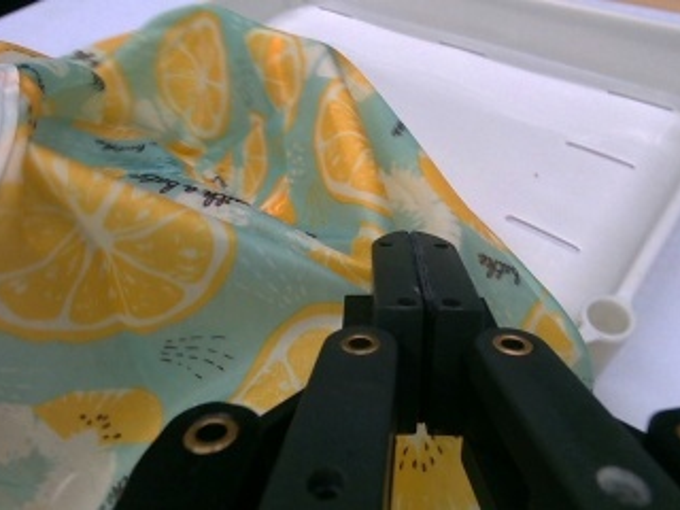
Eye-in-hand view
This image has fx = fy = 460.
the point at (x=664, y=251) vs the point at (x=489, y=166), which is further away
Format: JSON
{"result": "point at (x=489, y=166)"}
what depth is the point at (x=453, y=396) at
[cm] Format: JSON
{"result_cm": 7.9}
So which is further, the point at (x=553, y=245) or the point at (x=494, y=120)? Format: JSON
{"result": "point at (x=494, y=120)"}
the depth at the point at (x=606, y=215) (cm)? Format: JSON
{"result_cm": 20.5}
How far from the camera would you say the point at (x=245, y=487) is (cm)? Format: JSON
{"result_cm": 5.3}
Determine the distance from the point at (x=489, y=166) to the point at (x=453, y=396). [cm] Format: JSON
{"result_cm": 18.1}
